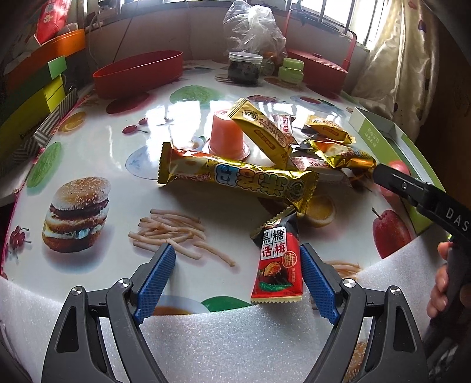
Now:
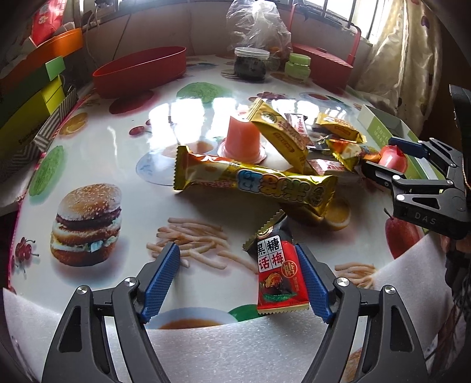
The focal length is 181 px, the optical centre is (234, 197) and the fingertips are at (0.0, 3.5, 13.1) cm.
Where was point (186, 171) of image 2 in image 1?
[169, 166]
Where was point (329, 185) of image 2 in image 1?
[309, 181]
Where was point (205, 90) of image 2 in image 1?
[197, 93]
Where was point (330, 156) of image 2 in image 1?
[315, 155]
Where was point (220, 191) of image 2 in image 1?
[200, 185]
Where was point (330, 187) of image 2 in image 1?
[310, 183]
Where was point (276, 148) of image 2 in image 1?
[257, 145]
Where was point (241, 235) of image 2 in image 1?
[220, 227]
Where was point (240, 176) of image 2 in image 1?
[218, 170]
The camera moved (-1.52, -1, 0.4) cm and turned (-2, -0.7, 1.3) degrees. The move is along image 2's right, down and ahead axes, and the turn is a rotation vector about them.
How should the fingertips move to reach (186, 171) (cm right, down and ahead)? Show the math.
Match in image 1: (169, 166)
Lens distortion: too large to triangulate
Depth ≈ 13.9 cm
Right of the camera ≈ -3.8 cm
Down from the camera ≈ -2.1 cm
From the fingertips = (right, down, depth) − fingertips = (-3.8, -2.1, 13.9) − (0.0, 3.5, 13.1) = (-3.8, -5.6, 0.8) cm
Would the fingertips close on that exact spot? no
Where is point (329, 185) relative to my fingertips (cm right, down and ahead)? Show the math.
Match in image 1: (309, 181)
Lens distortion: too large to triangulate
Depth ≈ 13.4 cm
Right of the camera ≈ 7.8 cm
Down from the camera ≈ -1.0 cm
From the fingertips = (right, down, depth) − fingertips = (7.8, -1.0, 13.4) − (0.0, 3.5, 13.1) = (7.8, -4.5, 0.3) cm
Would the fingertips close on that exact spot? no
